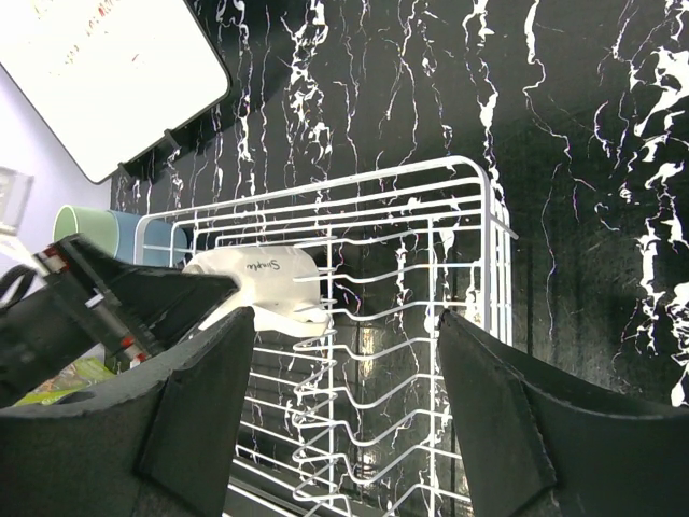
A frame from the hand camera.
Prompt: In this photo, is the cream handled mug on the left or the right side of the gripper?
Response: Left.

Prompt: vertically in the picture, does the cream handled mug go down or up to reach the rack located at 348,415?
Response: Down.

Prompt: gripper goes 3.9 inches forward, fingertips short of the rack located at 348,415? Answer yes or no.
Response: No.

